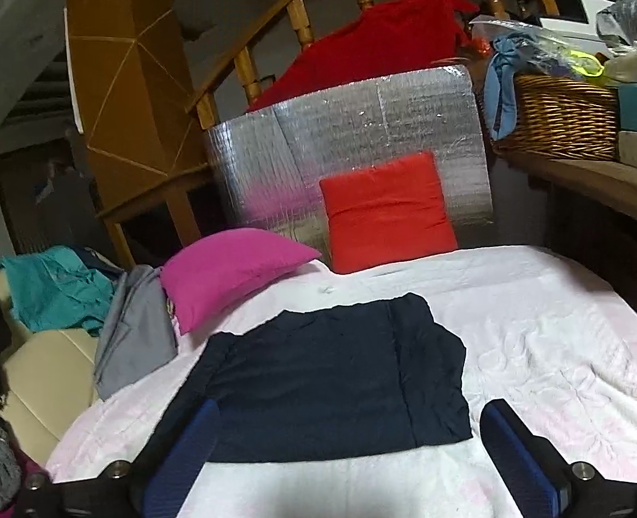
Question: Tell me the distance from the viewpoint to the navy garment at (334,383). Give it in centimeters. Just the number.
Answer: 46.4

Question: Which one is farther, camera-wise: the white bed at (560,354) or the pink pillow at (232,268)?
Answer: pink pillow

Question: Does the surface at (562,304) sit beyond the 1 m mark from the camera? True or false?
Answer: False

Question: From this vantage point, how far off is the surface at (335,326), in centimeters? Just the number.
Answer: 58.3

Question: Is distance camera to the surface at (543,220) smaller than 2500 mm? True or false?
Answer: True

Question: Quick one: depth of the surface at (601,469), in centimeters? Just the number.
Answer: 22.3

